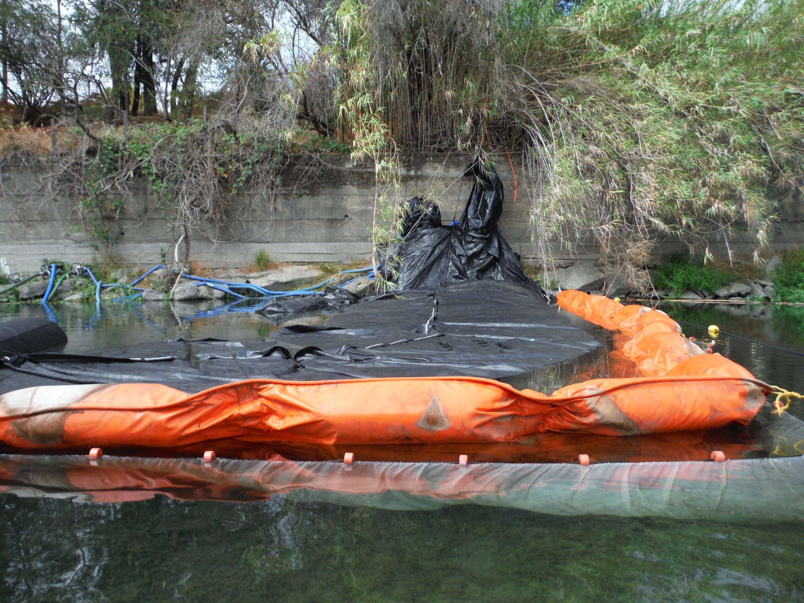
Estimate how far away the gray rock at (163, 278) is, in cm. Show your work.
Edge pixels: (147, 276), (176, 276)
True span ~ 36.4 cm
Span in pixels = 176 - 147 = 29 px
Focal length ~ 510 px
Distance from the camera = focal length * true span / span in pixels = 510 * 36.4 / 29 = 640.1 cm
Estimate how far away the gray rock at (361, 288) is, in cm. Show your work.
Edge pixels: (347, 290), (374, 279)
True span ~ 31.9 cm
Span in pixels = sqrt((374 - 347)**2 + (290 - 279)**2) = 29 px
Distance from the camera = focal length * true span / span in pixels = 510 * 31.9 / 29 = 561.0 cm
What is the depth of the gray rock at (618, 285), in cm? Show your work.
Edge pixels: (605, 295), (628, 281)
True span ~ 30.6 cm
Span in pixels = sqrt((628 - 605)**2 + (295 - 281)**2) = 27 px
Distance from the camera = focal length * true span / span in pixels = 510 * 30.6 / 27 = 578.0 cm
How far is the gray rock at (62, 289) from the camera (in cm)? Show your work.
Edge pixels: (48, 301), (74, 279)
True span ~ 41.9 cm
Span in pixels = sqrt((74 - 48)**2 + (301 - 279)**2) = 34 px
Distance from the camera = focal length * true span / span in pixels = 510 * 41.9 / 34 = 628.5 cm
